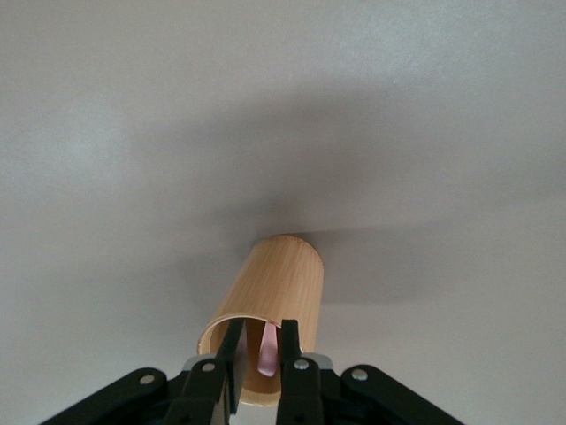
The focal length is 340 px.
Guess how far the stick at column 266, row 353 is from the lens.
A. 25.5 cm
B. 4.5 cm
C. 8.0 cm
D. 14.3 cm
A
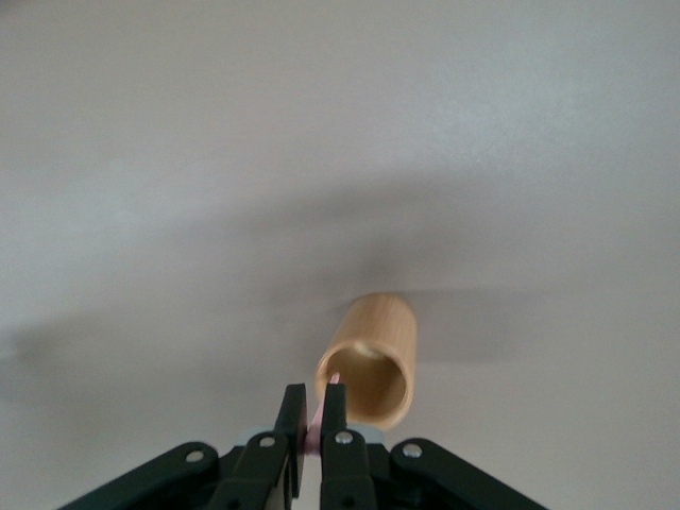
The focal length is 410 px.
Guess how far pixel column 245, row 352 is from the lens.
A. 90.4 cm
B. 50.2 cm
B
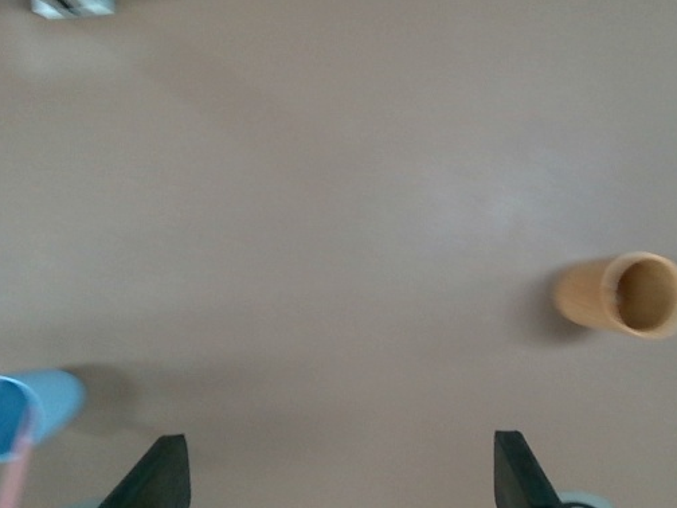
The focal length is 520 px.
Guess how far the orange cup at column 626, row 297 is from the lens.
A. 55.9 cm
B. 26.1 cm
A
